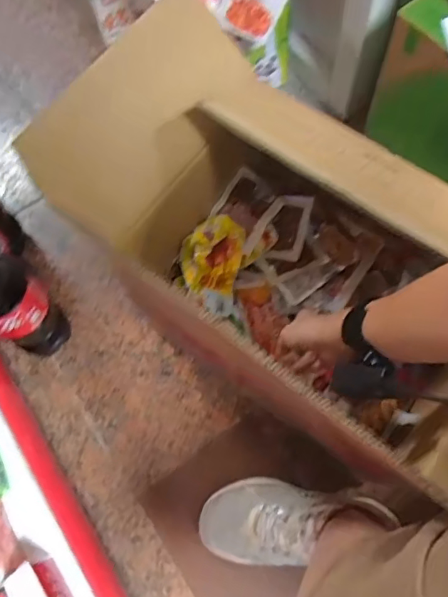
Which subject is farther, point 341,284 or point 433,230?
point 341,284

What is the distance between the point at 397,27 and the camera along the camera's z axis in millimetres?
604

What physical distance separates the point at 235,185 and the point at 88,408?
0.404 metres

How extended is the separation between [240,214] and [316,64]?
35.0cm

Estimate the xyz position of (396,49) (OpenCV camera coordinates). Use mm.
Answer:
(216, -310, 622)

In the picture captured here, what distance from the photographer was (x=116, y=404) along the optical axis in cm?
75.6

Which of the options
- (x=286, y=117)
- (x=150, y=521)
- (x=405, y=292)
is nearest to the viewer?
(x=405, y=292)

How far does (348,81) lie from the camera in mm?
843

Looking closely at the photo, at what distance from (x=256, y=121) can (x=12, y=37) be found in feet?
2.568

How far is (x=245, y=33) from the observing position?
29.61 inches

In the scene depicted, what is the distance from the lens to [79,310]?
813 millimetres

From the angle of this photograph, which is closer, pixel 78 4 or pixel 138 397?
pixel 138 397

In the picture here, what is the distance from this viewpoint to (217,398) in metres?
0.758

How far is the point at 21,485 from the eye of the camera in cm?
62.7

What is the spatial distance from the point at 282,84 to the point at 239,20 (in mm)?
194

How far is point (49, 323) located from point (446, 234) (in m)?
0.564

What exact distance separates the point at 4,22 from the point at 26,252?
1.819 ft

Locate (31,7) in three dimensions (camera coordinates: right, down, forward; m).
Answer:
(-0.388, -0.585, 1.016)

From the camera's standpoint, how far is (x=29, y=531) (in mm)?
603

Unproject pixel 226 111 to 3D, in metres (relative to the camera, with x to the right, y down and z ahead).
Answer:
(0.003, -0.196, 0.525)

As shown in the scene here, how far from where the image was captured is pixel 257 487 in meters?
0.678

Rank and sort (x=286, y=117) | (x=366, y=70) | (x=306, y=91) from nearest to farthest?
(x=286, y=117) < (x=366, y=70) < (x=306, y=91)

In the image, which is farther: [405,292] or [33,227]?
[33,227]
